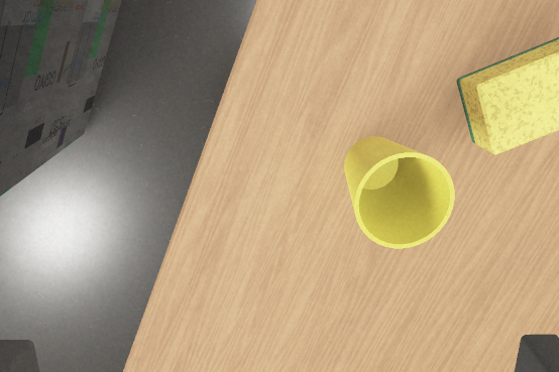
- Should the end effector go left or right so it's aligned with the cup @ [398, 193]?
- Right
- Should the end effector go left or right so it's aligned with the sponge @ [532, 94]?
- Right
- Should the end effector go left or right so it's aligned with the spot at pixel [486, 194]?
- Right
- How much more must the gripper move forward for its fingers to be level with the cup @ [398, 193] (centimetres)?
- 30.0 cm
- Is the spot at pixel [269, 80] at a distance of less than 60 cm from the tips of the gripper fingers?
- Yep
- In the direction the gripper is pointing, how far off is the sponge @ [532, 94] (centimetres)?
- 29.0 cm
